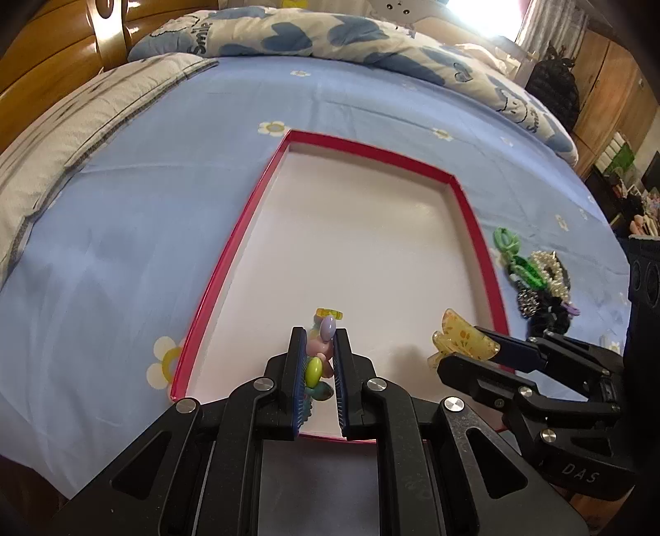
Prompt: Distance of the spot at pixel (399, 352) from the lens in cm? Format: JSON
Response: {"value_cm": 16.2}

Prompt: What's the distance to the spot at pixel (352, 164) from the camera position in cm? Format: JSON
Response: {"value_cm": 27.6}

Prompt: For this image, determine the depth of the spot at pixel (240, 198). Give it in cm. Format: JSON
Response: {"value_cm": 21.8}

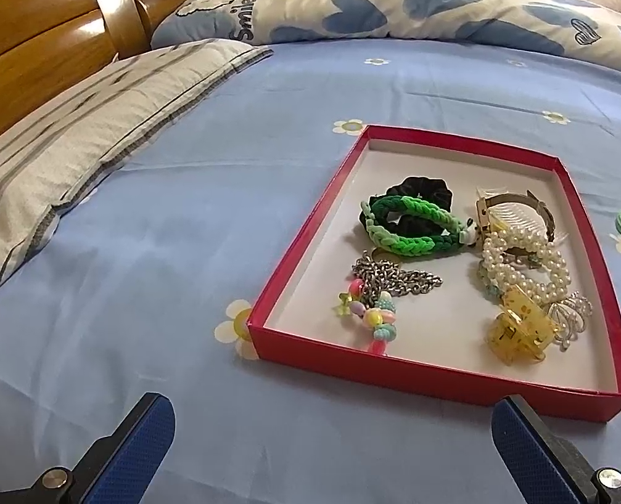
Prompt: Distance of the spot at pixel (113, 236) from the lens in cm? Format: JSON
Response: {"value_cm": 31.9}

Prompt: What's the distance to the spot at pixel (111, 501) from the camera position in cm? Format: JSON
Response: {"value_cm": 6.5}

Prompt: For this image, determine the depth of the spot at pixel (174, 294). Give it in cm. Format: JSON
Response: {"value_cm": 25.1}

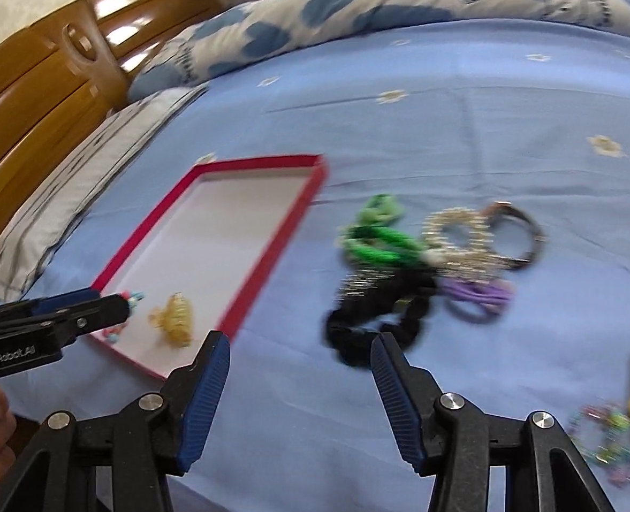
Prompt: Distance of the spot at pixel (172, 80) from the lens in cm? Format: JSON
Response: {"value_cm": 85.5}

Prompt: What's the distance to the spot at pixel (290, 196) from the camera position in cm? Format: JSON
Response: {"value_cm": 37.0}

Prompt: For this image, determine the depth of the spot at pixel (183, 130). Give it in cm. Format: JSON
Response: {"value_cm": 65.3}

